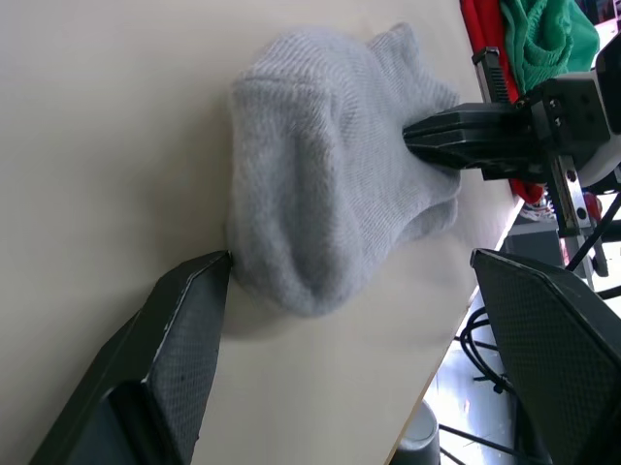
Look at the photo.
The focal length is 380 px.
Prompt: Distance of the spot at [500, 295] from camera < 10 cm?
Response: Yes.

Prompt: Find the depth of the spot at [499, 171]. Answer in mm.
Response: Estimated at 206 mm.

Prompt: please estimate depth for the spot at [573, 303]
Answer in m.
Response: It's 0.065 m away.

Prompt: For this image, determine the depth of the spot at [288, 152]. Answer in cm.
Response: It's roughly 8.0 cm from the lens.

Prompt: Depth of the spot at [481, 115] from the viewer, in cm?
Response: It's 17.6 cm away.

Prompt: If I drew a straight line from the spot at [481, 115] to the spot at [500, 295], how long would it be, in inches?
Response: That's roughly 4.7 in.

